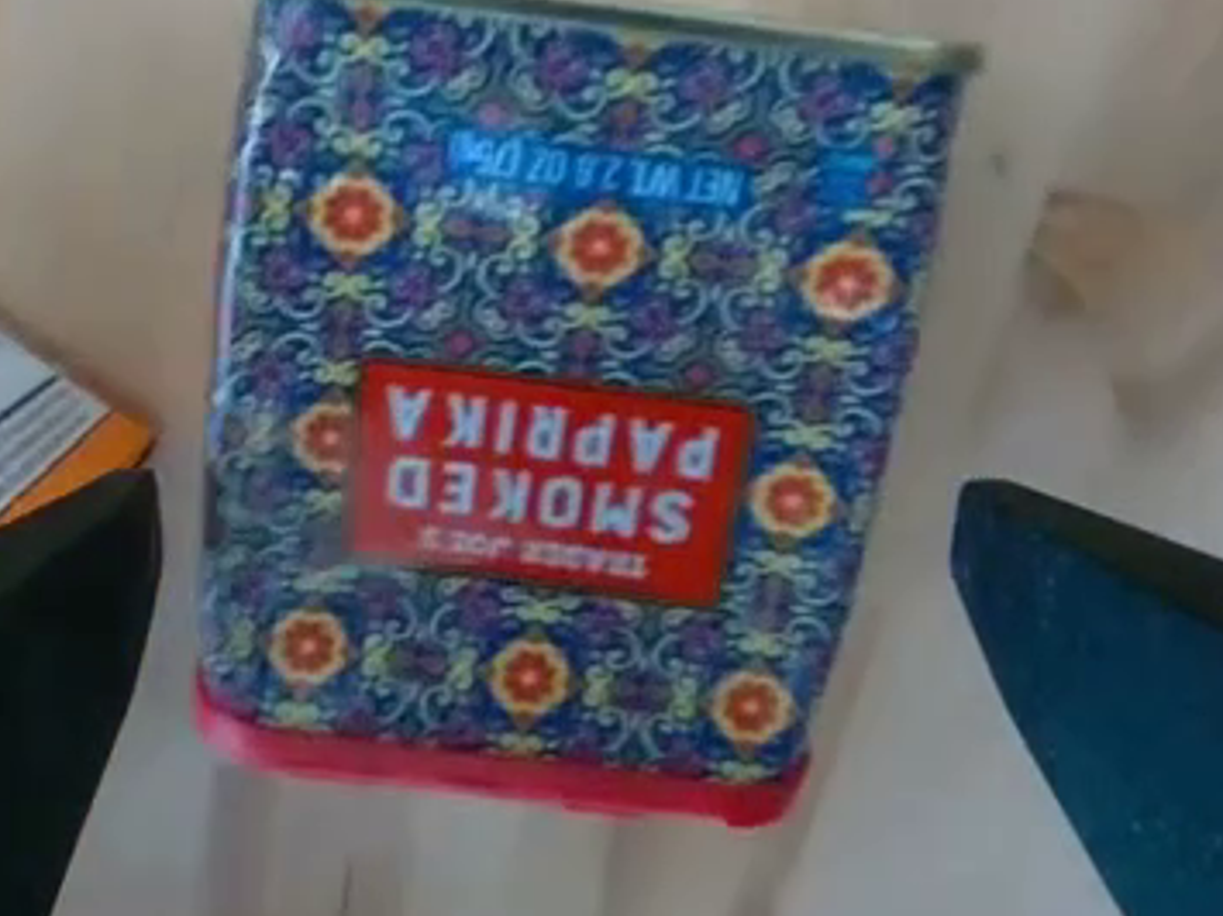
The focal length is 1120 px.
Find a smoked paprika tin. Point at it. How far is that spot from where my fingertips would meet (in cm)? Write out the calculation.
Where the fingertips would meet: pixel (564, 522), depth ~ 11.0 cm
Smoked paprika tin: pixel (583, 201), depth ~ 9.8 cm
Forward = object depth - fingertip depth = 9.8 - 11.0 = -1.2 cm
Right of the fingertips ~ 0.1 cm
Down from the fingertips ~ -3.0 cm
Total distance = sqrt(forward**2 + right**2 + down**2) = sqrt((-1.2)**2 + 0.1**2 + (-3.0)**2) = 3.2 cm
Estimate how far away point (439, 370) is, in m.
0.103
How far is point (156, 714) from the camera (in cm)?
16.5
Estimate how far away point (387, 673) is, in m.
0.109
